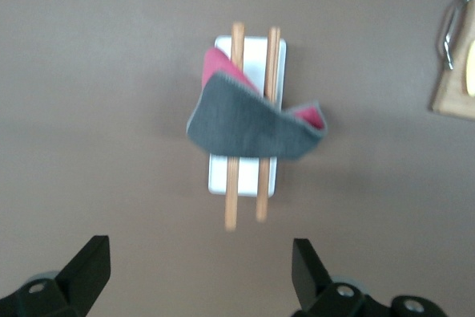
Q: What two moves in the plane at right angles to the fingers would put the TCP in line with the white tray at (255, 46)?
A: 6.0 cm right; 17.2 cm up
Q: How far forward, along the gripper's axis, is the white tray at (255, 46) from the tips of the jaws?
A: Around 31.2 cm
